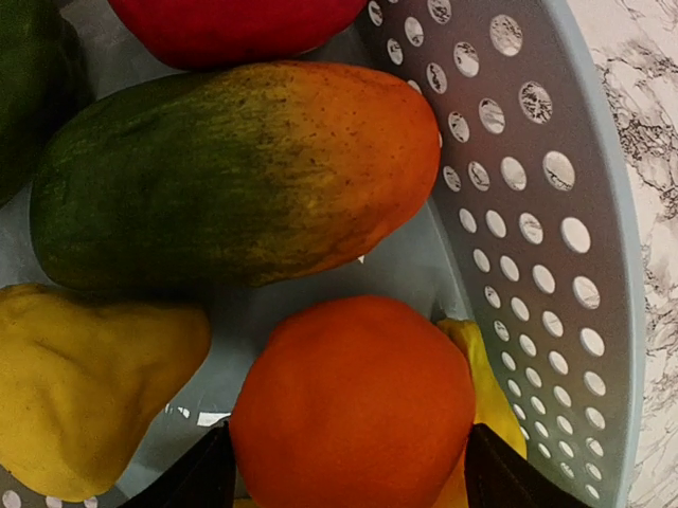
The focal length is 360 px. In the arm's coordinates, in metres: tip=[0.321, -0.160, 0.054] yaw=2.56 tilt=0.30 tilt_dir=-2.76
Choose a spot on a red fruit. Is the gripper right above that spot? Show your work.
Red fruit: at (189, 34)
Going straight down, the gripper lands at: (348, 446)
Gap right in the picture ≈ -0.033 m
Gap up in the picture ≈ 0.107 m
Picture right, in the arm's axes = (cos(yaw), sin(yaw)) = (cos(2.56), sin(2.56)) = (-0.836, 0.549)
Picture up, in the arm's axes = (-sin(yaw), cos(yaw)) = (-0.549, -0.836)
Move = gap right × picture right + gap up × picture up = -0.033 × (-0.836, 0.549) + 0.107 × (-0.549, -0.836) = (-0.031, -0.108) m
Target = tip + move = (0.321, -0.160) + (-0.031, -0.108) = (0.290, -0.268) m
Distance to move = √((-0.031)² + (-0.108)²) = 0.112 m
Lined up (within 0.02 m)? 0.112 ≥ 0.02, so no
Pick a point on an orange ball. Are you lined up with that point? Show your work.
Orange ball: at (354, 412)
Going straight down, the gripper lands at: (348, 446)
Gap right in the picture ≈ -0.001 m
Gap up in the picture ≈ 0.021 m
Picture right, in the arm's axes = (cos(yaw), sin(yaw)) = (cos(2.56), sin(2.56)) = (-0.836, 0.549)
Picture up, in the arm's axes = (-sin(yaw), cos(yaw)) = (-0.549, -0.836)
Move = gap right × picture right + gap up × picture up = -0.001 × (-0.836, 0.549) + 0.021 × (-0.549, -0.836) = (-0.011, -0.018) m
Target = tip + move = (0.321, -0.160) + (-0.011, -0.018) = (0.310, -0.178) m
Distance to move = √((-0.011)² + (-0.018)²) = 0.021 m
Lined up (within 0.02 m)? 0.021 ≥ 0.02, so no
